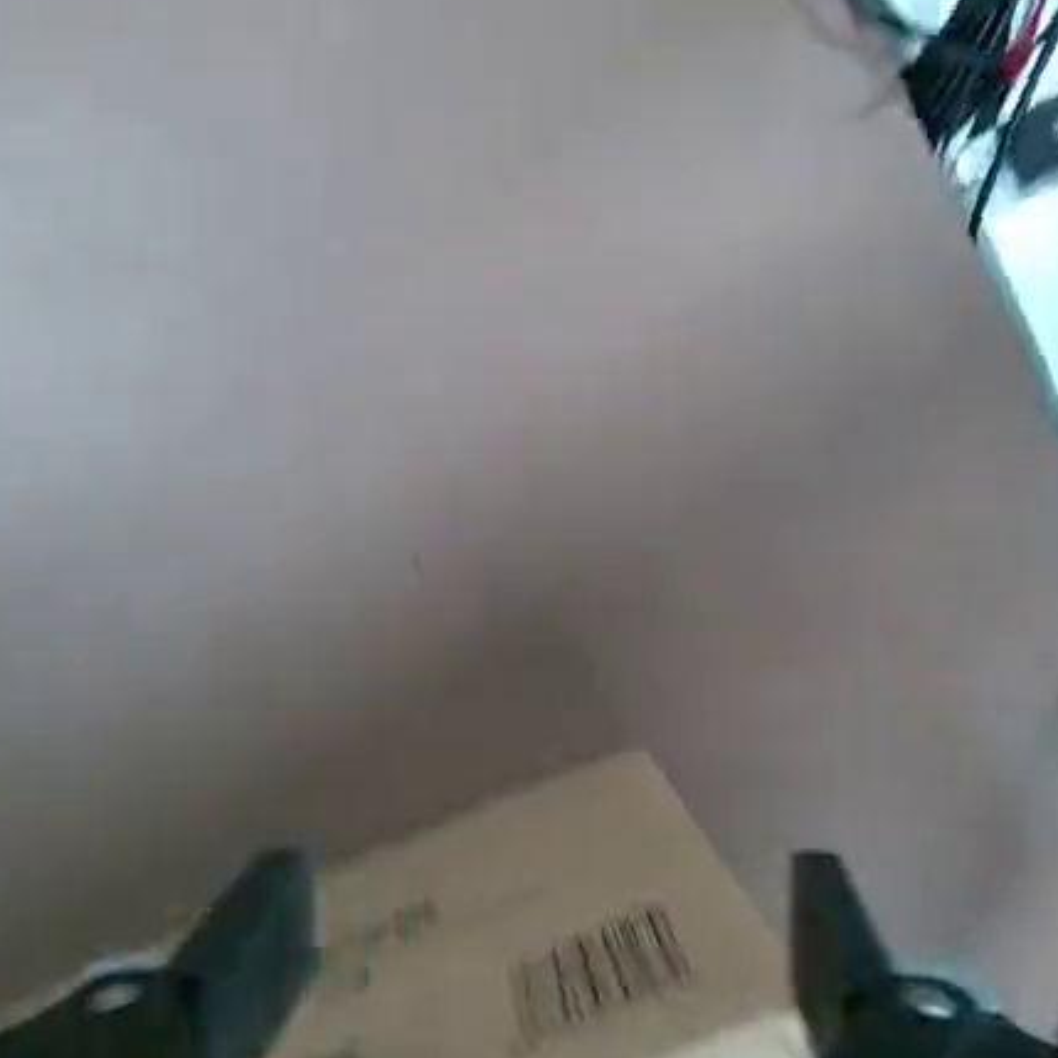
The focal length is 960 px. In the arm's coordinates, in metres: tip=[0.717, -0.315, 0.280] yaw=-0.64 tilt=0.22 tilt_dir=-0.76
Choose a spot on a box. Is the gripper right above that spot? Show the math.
Box: pixel (575, 972)
Going straight down, the gripper lands at: (461, 586)
Offset right in the picture ≈ 0.025 m
Offset up in the picture ≈ -0.099 m
Picture right, in the arm's axes = (cos(yaw), sin(yaw)) = (cos(-0.64), sin(-0.64)) = (0.802, -0.597)
Picture up, in the arm's axes = (-sin(yaw), cos(yaw)) = (0.597, 0.802)
Move = offset right · picture right + offset up · picture up = 0.025 · (0.802, -0.597) + (-0.099) · (0.597, 0.802) = (-0.039, -0.094) m
Target = tip + move = (0.717, -0.315) + (-0.039, -0.094) = (0.678, -0.409) m
Length of the move = √((-0.039)² + (-0.094)²) = 0.102 m
Lined up (within 0.02 m)? 0.102 ≥ 0.02, so no
